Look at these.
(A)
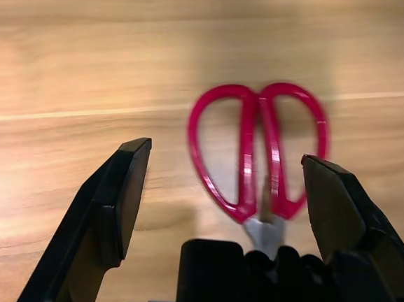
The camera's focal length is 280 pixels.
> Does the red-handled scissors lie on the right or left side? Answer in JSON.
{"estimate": "right"}
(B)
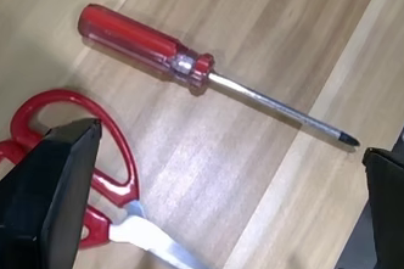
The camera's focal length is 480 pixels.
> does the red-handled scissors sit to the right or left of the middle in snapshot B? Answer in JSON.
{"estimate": "left"}
